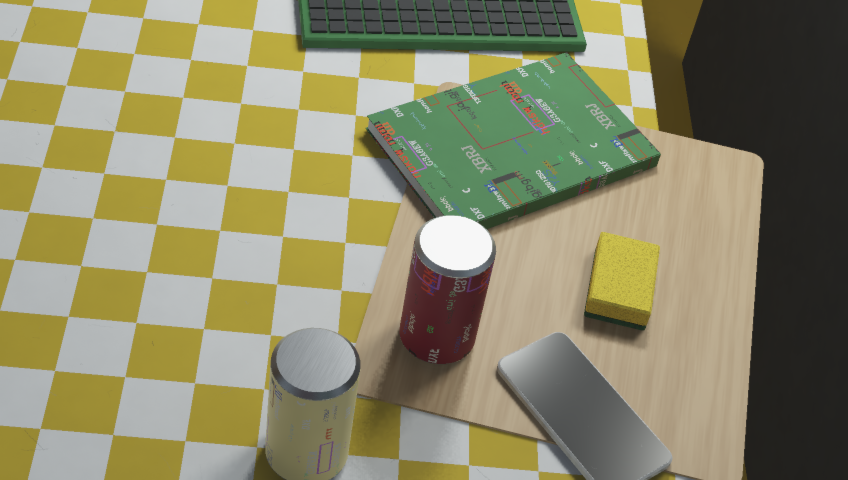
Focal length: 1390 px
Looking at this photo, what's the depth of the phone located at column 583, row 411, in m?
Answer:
1.15 meters
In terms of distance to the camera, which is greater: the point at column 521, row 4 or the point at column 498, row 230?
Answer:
the point at column 521, row 4
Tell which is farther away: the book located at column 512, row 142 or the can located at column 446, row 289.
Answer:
the book
